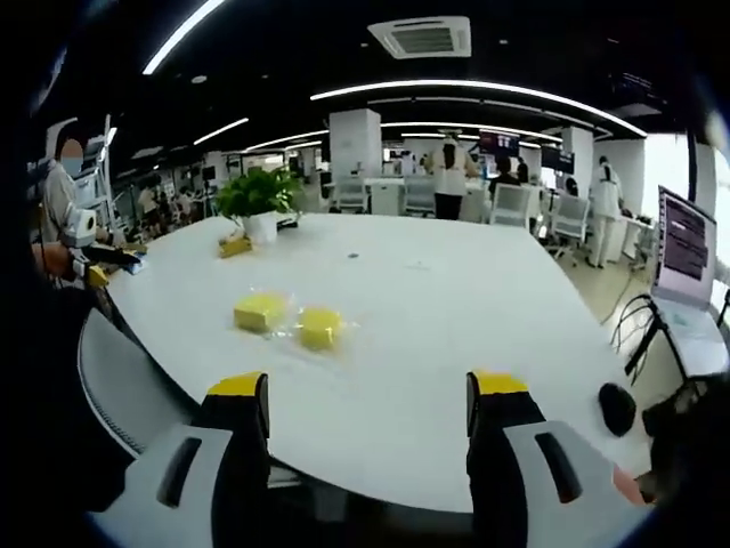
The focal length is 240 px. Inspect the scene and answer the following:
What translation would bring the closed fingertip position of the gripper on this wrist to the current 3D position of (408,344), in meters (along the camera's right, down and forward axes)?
(0.058, 0.069, 0.258)

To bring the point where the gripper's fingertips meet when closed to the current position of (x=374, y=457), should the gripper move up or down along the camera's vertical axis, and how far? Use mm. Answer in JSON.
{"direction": "down", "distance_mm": 153}

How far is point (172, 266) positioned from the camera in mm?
758

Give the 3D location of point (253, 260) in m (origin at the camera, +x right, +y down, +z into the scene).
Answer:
(-0.387, -0.030, 0.762)

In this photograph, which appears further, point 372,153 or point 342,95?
point 372,153

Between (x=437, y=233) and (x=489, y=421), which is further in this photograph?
(x=437, y=233)

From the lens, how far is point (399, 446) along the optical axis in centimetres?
22.0

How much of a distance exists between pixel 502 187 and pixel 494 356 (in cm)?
238.7

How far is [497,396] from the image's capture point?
77 millimetres

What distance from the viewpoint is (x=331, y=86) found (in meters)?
3.23

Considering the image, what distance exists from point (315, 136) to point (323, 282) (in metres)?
5.64

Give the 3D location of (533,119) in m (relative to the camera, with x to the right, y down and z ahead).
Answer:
(4.191, -3.793, 4.104)

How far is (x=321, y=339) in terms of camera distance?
1.247 feet

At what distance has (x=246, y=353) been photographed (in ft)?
1.20

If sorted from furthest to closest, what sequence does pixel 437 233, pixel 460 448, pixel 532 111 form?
pixel 532 111 > pixel 437 233 > pixel 460 448

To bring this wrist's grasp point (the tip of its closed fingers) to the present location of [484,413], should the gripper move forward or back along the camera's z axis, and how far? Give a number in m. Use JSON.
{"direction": "back", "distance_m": 0.057}

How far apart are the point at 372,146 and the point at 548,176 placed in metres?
3.93

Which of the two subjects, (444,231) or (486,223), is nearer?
(444,231)

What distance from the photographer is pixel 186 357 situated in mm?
337

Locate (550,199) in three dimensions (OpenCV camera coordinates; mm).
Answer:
(2733, -1051, 2723)

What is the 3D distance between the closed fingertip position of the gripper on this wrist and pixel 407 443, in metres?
0.18

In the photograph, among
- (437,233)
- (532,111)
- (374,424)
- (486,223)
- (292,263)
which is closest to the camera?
(374,424)

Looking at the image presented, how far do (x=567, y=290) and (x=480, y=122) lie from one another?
6.32 meters

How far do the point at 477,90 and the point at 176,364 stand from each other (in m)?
5.39

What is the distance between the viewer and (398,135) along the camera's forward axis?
17.760 feet

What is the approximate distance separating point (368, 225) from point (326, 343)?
780 millimetres

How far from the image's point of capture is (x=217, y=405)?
0.07 meters
